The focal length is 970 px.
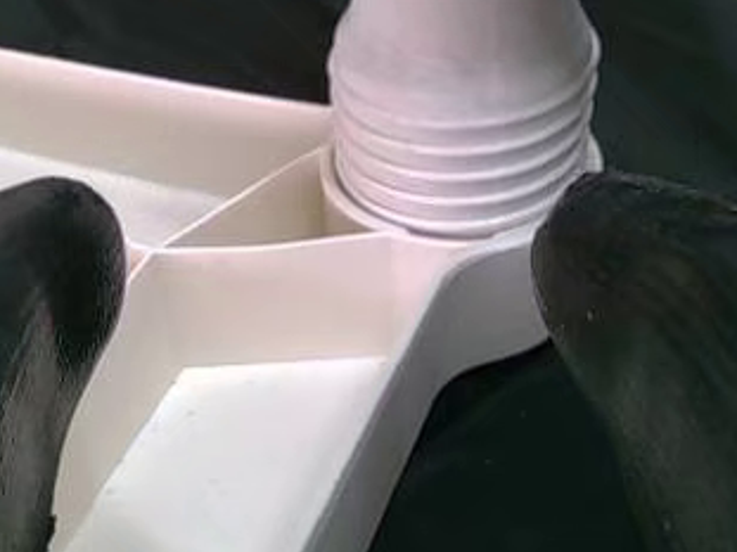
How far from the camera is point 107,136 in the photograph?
24.0 cm

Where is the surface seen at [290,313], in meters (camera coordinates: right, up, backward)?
(-0.015, -0.007, -0.189)

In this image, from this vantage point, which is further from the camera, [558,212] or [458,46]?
[458,46]

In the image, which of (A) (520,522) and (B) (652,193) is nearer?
(B) (652,193)

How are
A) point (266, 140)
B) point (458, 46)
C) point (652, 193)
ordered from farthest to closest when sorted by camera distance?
1. point (266, 140)
2. point (458, 46)
3. point (652, 193)

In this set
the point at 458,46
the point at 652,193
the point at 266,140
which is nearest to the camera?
the point at 652,193

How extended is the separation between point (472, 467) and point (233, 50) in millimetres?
162

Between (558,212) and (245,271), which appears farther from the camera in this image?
(245,271)

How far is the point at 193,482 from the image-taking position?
176mm

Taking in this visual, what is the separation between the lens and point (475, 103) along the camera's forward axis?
6.55 inches

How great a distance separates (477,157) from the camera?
171mm

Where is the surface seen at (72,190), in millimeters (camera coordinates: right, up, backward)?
(-30, 8, -93)

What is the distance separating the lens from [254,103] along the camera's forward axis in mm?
215

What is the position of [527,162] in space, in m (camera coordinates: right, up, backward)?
(0.028, 0.021, -0.174)

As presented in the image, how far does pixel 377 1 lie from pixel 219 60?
143mm

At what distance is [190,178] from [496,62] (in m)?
0.100

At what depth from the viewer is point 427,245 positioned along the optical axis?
0.180 meters

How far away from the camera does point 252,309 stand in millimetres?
189

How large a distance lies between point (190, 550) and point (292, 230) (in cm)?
6.9

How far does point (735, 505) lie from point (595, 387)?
24mm

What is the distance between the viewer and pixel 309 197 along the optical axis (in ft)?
0.670

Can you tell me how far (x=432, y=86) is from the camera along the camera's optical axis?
0.166 meters

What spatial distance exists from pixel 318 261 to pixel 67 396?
0.100 m
